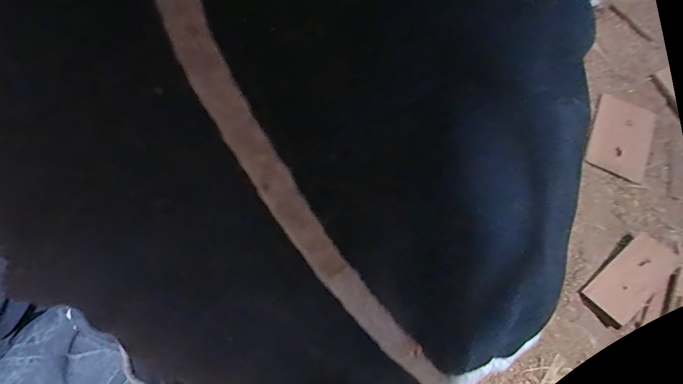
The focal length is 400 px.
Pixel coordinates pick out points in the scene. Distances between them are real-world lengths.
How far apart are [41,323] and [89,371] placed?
0.057m

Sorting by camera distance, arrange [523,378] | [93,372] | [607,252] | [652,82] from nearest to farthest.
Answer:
[93,372] < [523,378] < [607,252] < [652,82]

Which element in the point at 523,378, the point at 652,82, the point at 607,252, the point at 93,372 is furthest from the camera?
the point at 652,82

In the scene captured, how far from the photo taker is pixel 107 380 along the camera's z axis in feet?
1.050

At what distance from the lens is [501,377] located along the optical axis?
0.449 metres

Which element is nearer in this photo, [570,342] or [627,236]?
[570,342]

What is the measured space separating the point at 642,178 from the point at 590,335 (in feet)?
0.771

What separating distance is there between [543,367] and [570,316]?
0.224 feet

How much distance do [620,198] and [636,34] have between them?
0.879 feet

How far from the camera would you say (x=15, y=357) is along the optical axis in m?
0.309

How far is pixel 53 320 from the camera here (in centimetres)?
32.9

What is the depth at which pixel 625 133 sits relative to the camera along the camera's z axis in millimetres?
562

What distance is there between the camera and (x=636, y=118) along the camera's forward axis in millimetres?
567

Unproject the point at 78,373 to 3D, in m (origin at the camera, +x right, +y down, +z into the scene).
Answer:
(-0.206, 0.143, 0.317)

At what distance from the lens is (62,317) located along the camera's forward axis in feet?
1.086

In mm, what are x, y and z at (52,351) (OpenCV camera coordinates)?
(-224, 124, 313)

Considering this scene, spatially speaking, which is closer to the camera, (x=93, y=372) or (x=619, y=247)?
(x=93, y=372)

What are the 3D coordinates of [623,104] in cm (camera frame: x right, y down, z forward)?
(40.0, -12.4, 57.3)

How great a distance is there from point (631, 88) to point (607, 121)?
0.259 feet

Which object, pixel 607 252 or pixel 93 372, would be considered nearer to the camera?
pixel 93 372

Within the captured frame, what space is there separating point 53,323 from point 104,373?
0.195 ft

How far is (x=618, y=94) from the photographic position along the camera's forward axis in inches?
23.68

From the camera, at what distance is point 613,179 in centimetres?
54.7
